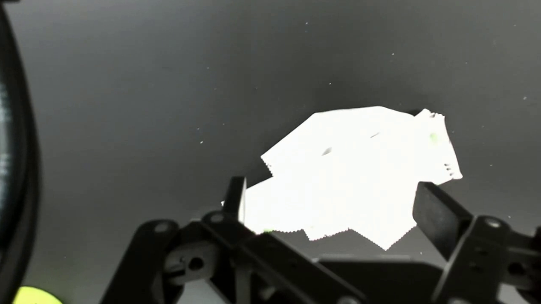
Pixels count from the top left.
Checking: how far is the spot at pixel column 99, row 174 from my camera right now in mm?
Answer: Approximately 323mm.
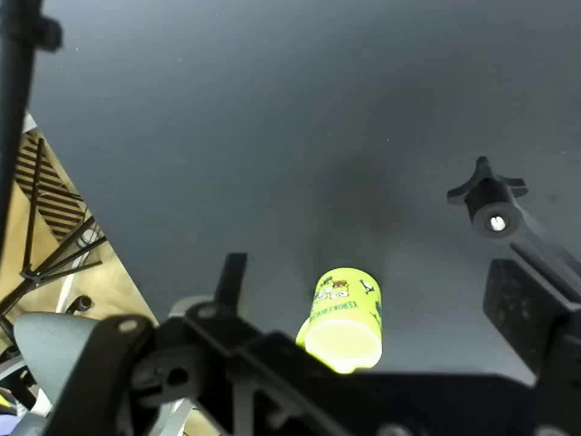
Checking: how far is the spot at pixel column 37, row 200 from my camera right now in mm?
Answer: Approximately 1465mm.
